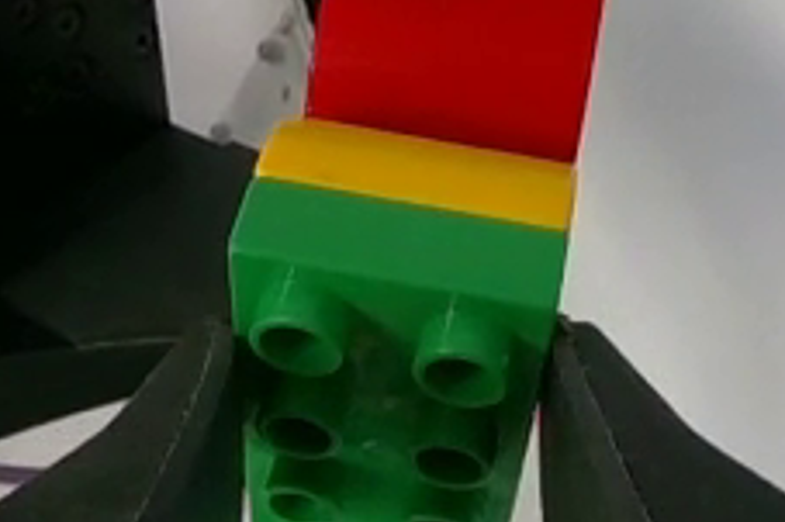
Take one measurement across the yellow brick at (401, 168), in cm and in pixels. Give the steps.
Actual size ≈ 3.2 cm
Edges: (268, 145), (571, 199)
Size in the image = √((571 − 268)² + (199 − 145)²) = 308 px
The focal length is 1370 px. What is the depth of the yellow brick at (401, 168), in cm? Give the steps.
Depth = focal length × actual size ÷ size in the image = 1370 × 3.2 ÷ 308 = 14.2 cm
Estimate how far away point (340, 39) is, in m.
0.154
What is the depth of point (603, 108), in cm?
45.5
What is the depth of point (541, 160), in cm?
14.6
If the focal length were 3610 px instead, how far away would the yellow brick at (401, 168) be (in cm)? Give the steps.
Depth = focal length × actual size ÷ size in the image = 3610 × 3.2 ÷ 308 = 37.5 cm
